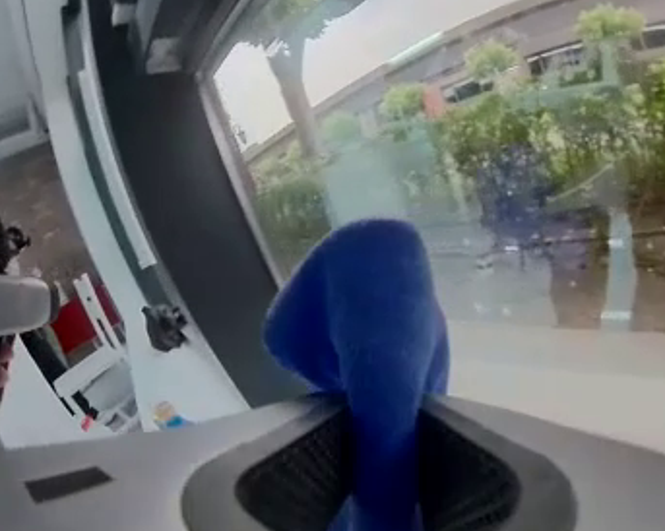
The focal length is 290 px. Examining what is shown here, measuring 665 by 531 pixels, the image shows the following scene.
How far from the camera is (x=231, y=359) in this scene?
0.370 m

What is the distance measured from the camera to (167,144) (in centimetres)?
31.4

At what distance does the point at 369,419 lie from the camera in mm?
88

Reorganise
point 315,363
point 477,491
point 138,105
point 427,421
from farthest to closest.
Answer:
1. point 138,105
2. point 315,363
3. point 427,421
4. point 477,491

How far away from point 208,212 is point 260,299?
129 millimetres

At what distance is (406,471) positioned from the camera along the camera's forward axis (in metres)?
0.084

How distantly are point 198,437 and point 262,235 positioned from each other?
33.3 centimetres

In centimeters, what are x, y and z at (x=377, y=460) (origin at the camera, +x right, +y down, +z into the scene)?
(1.2, 6.4, 8.6)

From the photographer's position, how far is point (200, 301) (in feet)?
1.143

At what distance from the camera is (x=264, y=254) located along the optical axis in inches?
15.47

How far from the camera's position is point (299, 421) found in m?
0.084

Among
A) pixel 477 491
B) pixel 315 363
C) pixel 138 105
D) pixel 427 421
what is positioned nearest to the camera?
pixel 477 491

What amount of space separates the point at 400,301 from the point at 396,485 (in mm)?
63

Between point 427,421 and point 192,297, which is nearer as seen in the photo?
point 427,421

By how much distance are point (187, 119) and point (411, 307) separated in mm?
363

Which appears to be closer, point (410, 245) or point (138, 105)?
point (410, 245)

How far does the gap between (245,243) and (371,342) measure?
31.5 centimetres

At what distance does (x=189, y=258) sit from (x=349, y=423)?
30.8cm

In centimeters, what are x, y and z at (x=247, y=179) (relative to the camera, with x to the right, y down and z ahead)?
(-11.4, -11.1, 37.5)

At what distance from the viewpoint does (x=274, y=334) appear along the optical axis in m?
0.124

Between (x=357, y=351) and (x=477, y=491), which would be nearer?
(x=477, y=491)

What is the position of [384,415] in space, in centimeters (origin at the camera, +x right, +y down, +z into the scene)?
(1.5, 4.7, 8.6)

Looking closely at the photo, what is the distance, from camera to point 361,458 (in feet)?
0.291
